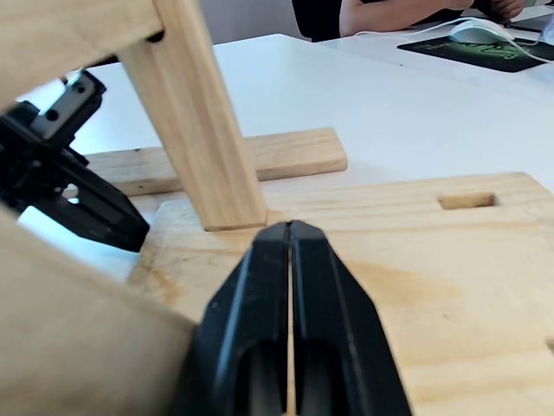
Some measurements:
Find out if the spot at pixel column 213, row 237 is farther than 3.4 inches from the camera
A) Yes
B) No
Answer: A) Yes
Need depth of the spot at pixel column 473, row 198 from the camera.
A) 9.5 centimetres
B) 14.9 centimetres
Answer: B) 14.9 centimetres
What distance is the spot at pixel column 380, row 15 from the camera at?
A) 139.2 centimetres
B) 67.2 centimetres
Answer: B) 67.2 centimetres
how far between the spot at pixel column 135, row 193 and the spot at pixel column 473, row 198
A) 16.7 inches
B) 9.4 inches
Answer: B) 9.4 inches
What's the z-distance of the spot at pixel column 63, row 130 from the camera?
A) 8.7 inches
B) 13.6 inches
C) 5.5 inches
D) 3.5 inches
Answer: C) 5.5 inches
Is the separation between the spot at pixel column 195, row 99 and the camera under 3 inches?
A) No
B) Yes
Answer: A) No
